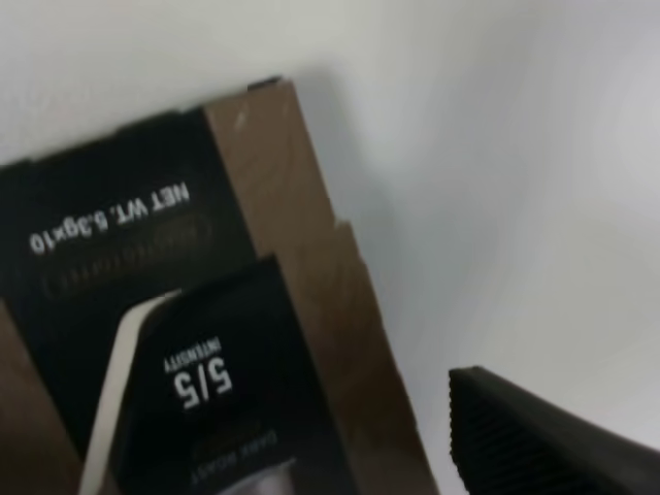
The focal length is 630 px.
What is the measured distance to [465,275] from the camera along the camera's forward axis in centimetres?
15.7

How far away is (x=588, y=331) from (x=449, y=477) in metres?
0.054

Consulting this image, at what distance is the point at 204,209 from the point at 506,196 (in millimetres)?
81

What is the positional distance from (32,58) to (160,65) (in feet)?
0.077

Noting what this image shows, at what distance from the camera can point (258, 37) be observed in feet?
0.429

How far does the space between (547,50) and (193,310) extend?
0.338ft

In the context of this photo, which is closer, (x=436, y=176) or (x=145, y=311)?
(x=145, y=311)

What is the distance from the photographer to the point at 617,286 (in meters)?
0.170

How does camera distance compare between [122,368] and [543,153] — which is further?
[543,153]

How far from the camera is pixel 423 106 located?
14.5 cm

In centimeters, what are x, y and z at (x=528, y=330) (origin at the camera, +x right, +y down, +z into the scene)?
(5.2, 2.1, 16.6)

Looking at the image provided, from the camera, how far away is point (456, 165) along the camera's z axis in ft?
0.492

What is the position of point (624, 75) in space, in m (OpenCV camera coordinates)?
(0.072, -0.043, 0.157)

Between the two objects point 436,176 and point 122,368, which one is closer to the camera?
point 122,368

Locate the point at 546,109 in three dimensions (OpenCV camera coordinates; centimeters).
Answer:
(5.2, -3.4, 15.3)

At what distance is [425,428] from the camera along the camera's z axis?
0.164 m

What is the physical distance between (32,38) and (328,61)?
0.191ft

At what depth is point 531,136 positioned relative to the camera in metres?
0.154

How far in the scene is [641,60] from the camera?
15.7 cm

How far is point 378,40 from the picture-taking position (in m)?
0.139
